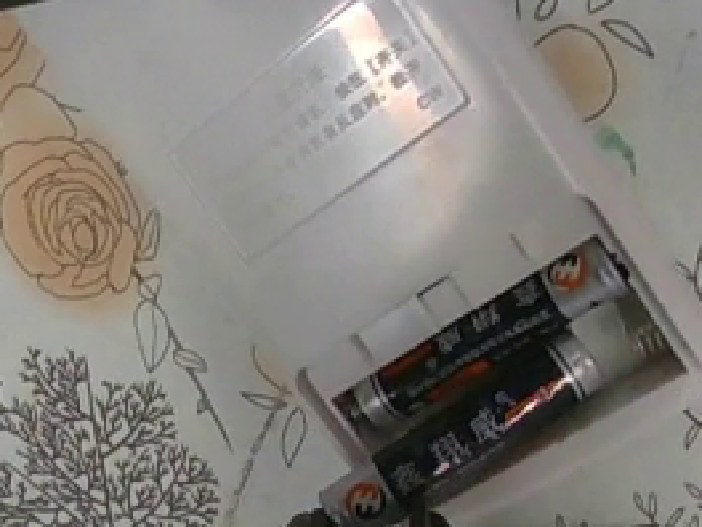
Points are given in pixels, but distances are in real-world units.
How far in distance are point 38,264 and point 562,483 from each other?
3.64 inches

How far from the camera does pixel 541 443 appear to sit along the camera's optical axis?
14.1cm

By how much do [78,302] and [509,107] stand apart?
83 mm

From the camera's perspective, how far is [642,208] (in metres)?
0.144

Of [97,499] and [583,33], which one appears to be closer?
[583,33]

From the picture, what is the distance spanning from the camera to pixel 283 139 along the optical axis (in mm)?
139

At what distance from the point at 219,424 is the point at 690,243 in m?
0.080

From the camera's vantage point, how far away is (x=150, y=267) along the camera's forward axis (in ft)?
0.558

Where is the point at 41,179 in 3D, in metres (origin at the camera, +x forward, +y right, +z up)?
(0.172, -0.050, 0.013)

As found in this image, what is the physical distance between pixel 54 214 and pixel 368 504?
0.072 meters

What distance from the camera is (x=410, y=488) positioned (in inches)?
5.57

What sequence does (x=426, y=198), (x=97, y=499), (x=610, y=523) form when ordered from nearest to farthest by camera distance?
(x=426, y=198)
(x=610, y=523)
(x=97, y=499)

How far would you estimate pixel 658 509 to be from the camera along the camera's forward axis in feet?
0.505

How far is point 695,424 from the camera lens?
5.88 inches

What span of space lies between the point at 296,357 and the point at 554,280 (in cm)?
3.7

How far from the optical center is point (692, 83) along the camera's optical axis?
14.0 centimetres

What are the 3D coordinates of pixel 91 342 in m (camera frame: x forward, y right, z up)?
(0.177, -0.044, -0.013)

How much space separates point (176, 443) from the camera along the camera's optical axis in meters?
0.176

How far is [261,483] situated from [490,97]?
0.078 metres

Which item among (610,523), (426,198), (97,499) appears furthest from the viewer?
(97,499)

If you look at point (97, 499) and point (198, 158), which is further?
point (97, 499)

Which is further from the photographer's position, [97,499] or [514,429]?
[97,499]

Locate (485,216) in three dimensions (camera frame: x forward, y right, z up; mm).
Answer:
(134, 17, 6)
